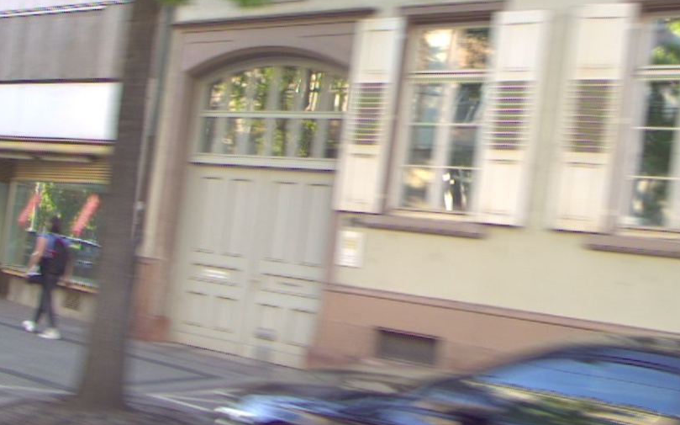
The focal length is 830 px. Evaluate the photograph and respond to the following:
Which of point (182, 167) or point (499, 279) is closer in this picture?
point (499, 279)

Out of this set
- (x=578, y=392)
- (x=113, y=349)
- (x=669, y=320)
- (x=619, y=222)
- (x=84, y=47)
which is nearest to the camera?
(x=578, y=392)

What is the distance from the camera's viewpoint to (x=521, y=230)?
30.2ft

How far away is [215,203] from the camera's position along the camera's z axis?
12.4 m

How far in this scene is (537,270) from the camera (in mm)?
9051

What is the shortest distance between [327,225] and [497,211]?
2.66m

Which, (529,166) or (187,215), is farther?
(187,215)

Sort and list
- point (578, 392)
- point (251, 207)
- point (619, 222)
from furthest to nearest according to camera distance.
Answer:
point (251, 207), point (619, 222), point (578, 392)

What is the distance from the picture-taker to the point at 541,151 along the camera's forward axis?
30.2 feet

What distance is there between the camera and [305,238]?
11358mm

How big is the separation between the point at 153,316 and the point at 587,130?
6818 mm

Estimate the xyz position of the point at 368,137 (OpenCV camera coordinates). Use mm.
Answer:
(368, -889, 10477)

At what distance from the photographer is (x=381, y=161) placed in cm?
1035

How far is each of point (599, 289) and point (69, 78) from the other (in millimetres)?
9381

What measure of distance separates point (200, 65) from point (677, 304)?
749 centimetres

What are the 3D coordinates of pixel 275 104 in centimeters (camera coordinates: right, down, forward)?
(-90, -145, 1194)

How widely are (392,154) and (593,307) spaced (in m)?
3.15

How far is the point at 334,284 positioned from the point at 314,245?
3.01ft

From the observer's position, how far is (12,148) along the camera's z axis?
14.6m

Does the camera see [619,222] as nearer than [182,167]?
Yes

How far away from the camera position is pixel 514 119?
9.39 m

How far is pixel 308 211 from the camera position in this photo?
11397 mm

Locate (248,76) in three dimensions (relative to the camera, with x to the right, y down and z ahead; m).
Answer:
(-1.48, -2.13, 13.88)
